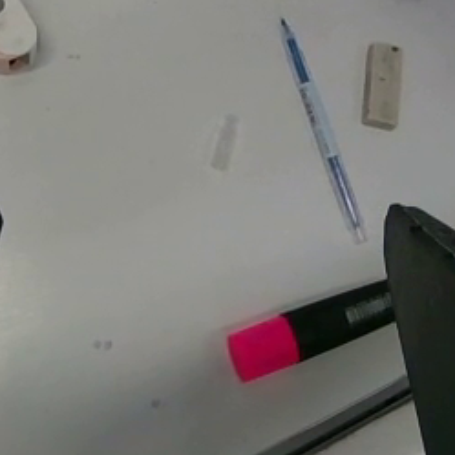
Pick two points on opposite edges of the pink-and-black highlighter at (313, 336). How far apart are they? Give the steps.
Real span ≈ 2.7 cm
Edge pixels: (302, 305), (320, 354)
Span in pixels = √((320 - 302)² + (354 - 305)²) = 52 px
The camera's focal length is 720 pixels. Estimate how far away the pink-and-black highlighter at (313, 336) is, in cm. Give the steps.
Distance from the camera = focal length × real span / span in pixels = 720 × 2.7 / 52 = 37.4 cm
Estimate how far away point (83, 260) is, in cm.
38.1
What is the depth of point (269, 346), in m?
0.377
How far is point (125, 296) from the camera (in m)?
0.381
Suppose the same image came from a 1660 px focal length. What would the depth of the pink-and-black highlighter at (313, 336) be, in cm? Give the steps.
Distance from the camera = focal length × real span / span in pixels = 1660 × 2.7 / 52 = 86.2 cm
